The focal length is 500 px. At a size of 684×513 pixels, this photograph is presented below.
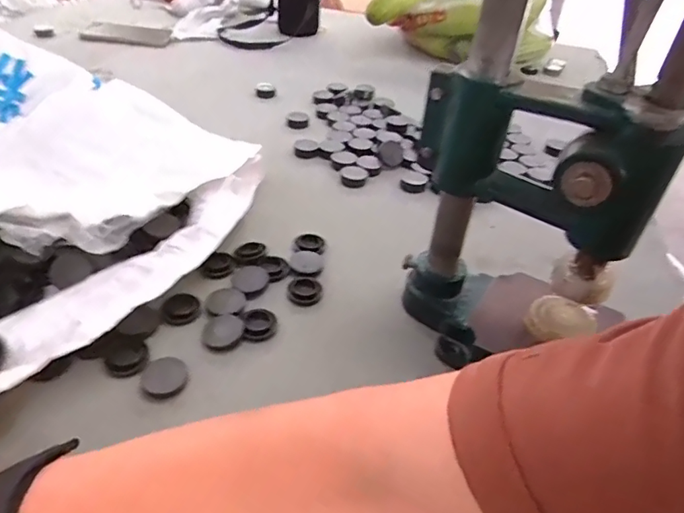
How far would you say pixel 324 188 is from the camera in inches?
24.71

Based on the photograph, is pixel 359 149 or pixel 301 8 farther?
pixel 301 8

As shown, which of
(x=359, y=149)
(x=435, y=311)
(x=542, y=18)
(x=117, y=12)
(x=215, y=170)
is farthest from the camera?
(x=117, y=12)

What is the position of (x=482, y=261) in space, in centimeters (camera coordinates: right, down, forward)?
(14.6, 0.5, 52.5)

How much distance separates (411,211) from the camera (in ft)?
1.996

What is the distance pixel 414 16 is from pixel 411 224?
24.89 inches

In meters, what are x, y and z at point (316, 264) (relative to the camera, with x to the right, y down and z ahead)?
(-0.025, 0.007, 0.487)

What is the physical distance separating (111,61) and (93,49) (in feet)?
0.313

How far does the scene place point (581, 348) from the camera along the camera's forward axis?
18.4 centimetres

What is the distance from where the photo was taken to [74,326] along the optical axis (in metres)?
0.365

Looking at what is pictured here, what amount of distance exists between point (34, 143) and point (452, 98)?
44.3cm

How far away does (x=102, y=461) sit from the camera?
0.233m

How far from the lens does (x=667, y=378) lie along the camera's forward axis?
169 millimetres

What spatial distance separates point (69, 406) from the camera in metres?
0.341

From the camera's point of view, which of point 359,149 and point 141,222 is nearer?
point 141,222

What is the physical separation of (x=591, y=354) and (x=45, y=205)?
503 mm

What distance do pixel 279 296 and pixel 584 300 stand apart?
0.246 m

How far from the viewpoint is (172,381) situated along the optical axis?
0.369 meters

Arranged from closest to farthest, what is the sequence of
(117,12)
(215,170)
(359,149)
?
(215,170) < (359,149) < (117,12)

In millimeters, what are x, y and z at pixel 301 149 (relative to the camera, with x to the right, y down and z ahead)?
(-54, -143, 678)

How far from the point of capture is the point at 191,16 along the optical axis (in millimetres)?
1115

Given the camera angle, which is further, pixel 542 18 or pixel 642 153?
pixel 542 18

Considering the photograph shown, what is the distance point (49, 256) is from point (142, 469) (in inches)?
11.16
